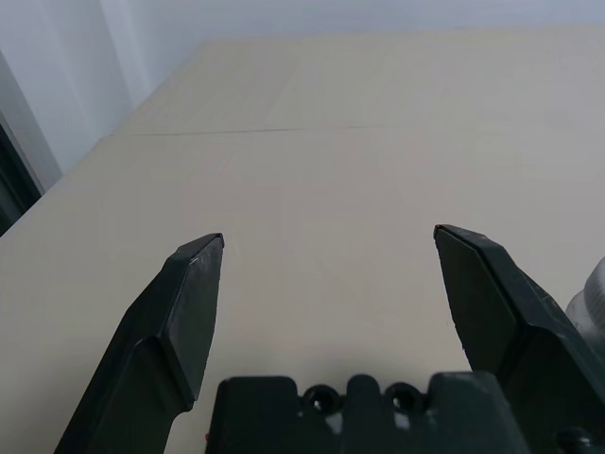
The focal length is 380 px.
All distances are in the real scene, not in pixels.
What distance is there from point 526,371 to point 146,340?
0.261ft

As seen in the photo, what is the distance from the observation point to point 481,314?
0.093 m

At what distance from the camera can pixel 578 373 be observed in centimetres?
6.6

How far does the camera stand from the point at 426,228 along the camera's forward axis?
1.062ft

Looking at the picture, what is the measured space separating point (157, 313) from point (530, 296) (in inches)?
3.19

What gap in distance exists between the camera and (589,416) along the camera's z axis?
65 millimetres

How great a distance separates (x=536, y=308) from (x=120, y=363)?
84 mm

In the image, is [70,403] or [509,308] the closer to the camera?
[509,308]

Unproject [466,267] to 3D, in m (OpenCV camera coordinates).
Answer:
(0.043, 0.011, 0.102)

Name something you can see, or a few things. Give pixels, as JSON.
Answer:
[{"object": "bottle", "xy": [592, 306]}]

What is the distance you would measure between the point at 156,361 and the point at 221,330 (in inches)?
6.72

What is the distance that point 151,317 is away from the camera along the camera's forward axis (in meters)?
0.080

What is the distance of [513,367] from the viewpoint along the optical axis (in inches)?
3.21

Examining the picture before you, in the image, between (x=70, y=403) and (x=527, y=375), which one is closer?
(x=527, y=375)

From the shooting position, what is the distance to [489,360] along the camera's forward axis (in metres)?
0.088

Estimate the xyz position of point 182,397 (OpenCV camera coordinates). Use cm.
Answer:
(-2.9, 4.0, 8.7)

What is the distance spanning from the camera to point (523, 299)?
0.264 ft
